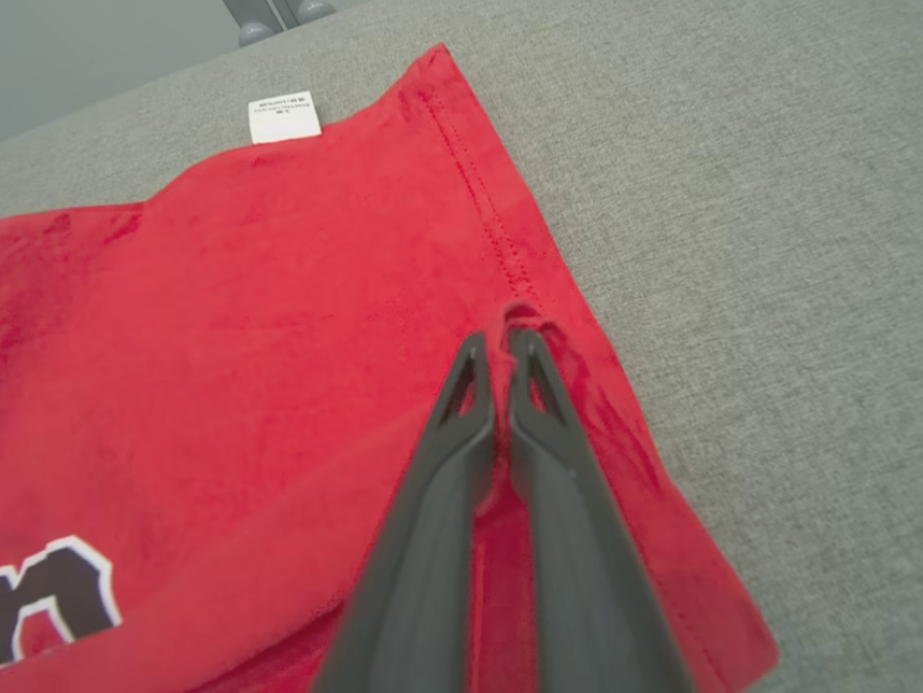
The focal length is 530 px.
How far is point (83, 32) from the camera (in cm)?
50.4
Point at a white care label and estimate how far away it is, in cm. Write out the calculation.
Position in the image: (283, 118)
Endpoints: (250, 122), (316, 112)
Size in the image = sqrt((316 - 250)**2 + (122 - 112)**2) = 67 px
True size ~ 2.6 cm
Depth = focal length * true size / size in the image = 530 * 2.6 / 67 = 20.6 cm
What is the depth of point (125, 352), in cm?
17.0
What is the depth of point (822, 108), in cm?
18.1
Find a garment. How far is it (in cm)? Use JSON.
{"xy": [111, 409], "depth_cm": 16.0}
